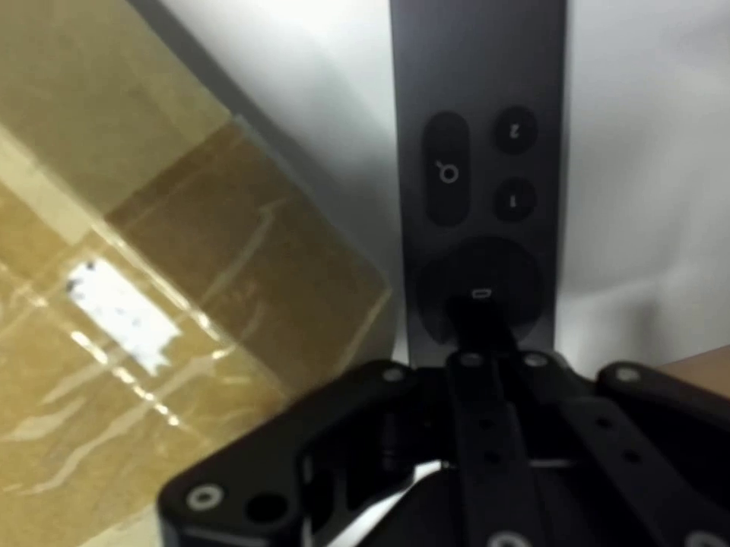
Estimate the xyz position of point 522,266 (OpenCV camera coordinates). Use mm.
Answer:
(48, -2, 171)

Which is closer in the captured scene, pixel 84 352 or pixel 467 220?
pixel 84 352

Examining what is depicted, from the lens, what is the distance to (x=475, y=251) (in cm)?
17.0

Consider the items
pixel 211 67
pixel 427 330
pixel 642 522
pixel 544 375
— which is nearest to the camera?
pixel 642 522

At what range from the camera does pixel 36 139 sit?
0.297 ft

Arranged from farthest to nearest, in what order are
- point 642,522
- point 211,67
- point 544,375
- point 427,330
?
1. point 427,330
2. point 211,67
3. point 544,375
4. point 642,522

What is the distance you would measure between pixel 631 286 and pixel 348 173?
0.10 m

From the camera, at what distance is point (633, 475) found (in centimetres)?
8.3

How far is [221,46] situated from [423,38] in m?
0.06

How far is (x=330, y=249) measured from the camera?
123 millimetres

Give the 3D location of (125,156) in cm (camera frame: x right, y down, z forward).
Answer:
(-4.2, -2.1, 9.9)

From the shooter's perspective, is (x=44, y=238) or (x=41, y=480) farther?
(x=41, y=480)

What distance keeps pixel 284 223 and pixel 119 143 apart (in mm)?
34

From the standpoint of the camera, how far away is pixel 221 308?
0.10 metres

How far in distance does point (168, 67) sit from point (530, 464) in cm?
9.9

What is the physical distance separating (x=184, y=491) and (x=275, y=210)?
5.6 centimetres

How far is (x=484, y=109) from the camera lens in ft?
0.51

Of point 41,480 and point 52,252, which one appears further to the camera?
point 41,480

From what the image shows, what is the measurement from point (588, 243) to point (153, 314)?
13.2 cm

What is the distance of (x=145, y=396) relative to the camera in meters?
0.11

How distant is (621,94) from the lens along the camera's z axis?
0.16 meters

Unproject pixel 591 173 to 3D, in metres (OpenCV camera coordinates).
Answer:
(0.068, -0.030, 0.167)

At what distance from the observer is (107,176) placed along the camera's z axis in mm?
96
